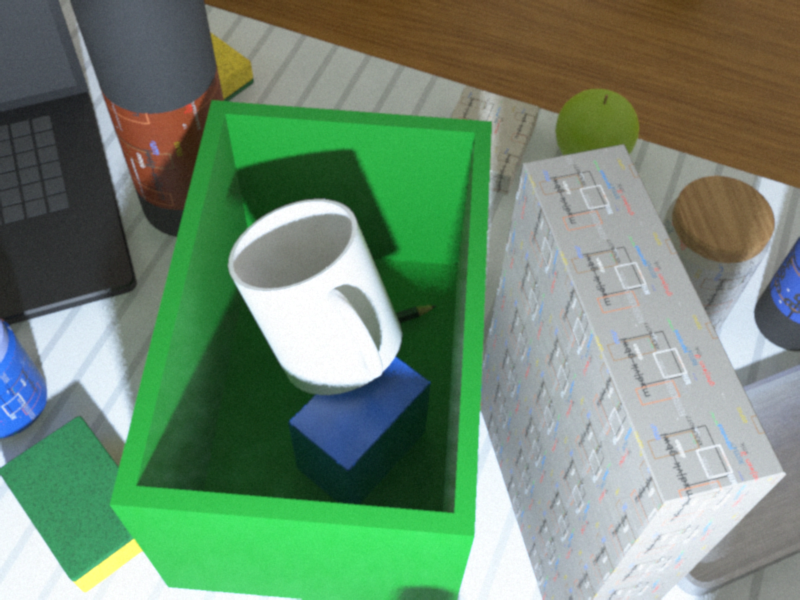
(1) From where the camera stands, is the box at (612, 390) or the sponge at (73, 502) closer?
Solution: The box.
(2) From where the camera stands, is the surface at (533, 387) or the surface at (525, 591) closer?
Solution: The surface at (533, 387).
(3) From where the camera stands, is the surface at (656, 558) or the mug at (319, 299) closer?
Solution: The surface at (656, 558).
(4) Between the surface at (130, 555) and the surface at (4, 2), which is at greater depth?
Solution: The surface at (4, 2).
(5) Looking at this photo, what's the depth of the jar at (720, 239) (inches)? A rough figure will do.
Solution: 26 inches.
